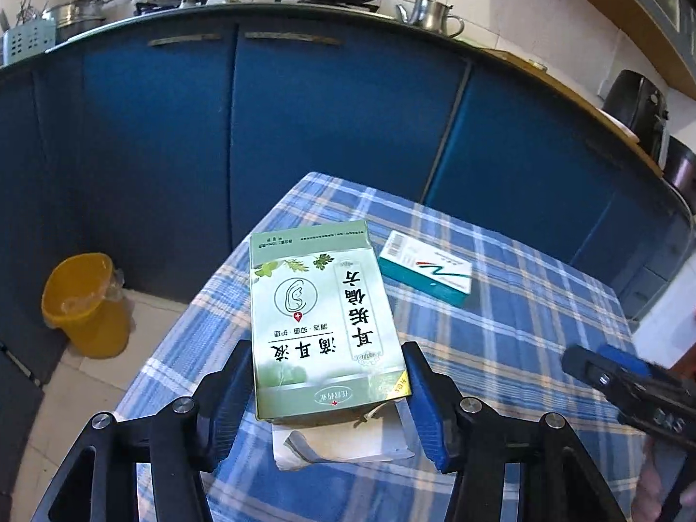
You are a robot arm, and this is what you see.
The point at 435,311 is 0 millimeters above the work surface.
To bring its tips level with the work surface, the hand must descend 69 millimeters.
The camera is 183 millimeters above the work surface.
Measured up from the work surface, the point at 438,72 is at 175 millimeters.
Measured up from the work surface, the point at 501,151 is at 80 millimeters.
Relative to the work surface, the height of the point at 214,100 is 62 millimeters.
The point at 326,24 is 213 millimeters above the work surface.
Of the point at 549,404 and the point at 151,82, the point at 151,82 is higher.
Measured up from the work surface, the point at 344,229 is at 101 millimeters.
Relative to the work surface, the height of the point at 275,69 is 124 millimeters.
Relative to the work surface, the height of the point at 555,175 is 82 millimeters.
